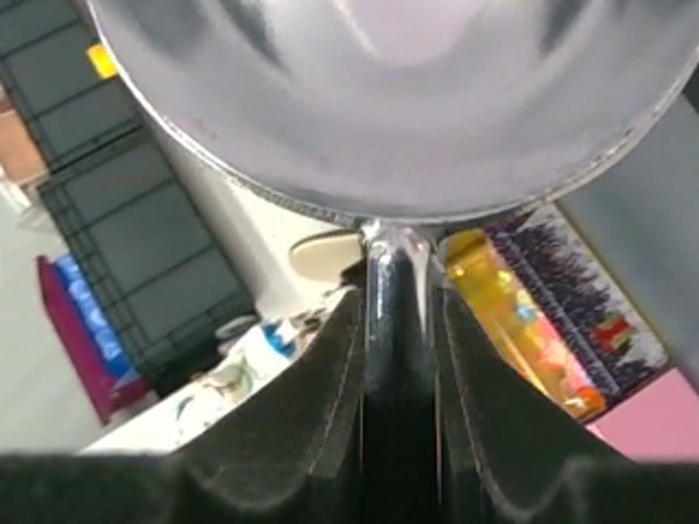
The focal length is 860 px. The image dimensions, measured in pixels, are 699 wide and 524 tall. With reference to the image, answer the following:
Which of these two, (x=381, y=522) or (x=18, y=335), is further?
(x=18, y=335)

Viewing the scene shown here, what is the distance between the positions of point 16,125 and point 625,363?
2253 millimetres

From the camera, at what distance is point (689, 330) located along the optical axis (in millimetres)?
517

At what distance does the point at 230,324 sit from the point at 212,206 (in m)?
0.345

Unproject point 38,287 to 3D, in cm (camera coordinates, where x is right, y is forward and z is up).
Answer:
(-90.7, 259.1, -6.9)

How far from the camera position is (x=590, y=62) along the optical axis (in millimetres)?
95

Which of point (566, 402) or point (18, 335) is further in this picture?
point (18, 335)

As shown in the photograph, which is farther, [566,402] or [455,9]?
[566,402]

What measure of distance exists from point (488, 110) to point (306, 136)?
0.069 feet

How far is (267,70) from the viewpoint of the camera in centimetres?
9.5

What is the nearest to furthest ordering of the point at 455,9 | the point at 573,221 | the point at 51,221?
1. the point at 455,9
2. the point at 573,221
3. the point at 51,221

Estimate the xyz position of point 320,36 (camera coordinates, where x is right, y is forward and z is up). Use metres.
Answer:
(-0.003, 0.092, 0.025)

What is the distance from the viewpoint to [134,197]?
7.842 ft

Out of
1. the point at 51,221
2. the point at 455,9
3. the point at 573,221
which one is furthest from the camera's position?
the point at 51,221

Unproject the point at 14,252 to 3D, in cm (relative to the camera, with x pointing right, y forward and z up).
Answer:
(-98.9, 261.7, 3.3)

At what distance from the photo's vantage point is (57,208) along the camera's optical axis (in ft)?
7.810

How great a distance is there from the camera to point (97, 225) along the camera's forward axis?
2362 mm

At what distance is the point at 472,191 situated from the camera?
0.101 m

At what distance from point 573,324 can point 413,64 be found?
1.635 feet

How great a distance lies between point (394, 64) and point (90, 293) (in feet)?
7.594

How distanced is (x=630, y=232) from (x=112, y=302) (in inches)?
76.45

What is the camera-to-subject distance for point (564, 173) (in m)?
0.102

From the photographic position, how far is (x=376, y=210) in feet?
0.334
